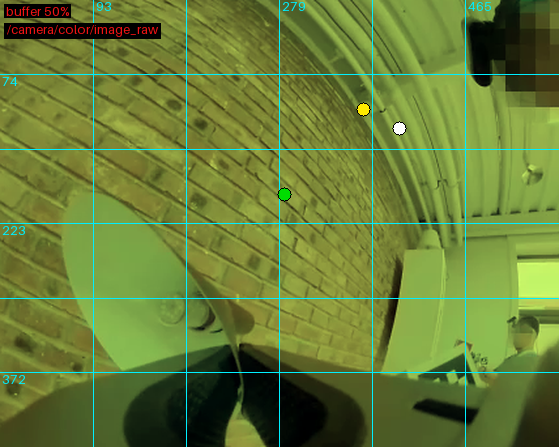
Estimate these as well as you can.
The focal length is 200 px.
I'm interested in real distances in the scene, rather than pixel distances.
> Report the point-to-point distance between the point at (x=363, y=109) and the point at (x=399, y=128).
277 millimeters or so.
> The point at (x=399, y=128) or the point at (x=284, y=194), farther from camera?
The point at (x=399, y=128) is further.
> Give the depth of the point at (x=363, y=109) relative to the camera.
The point at (x=363, y=109) sits about 1291 millimeters away.
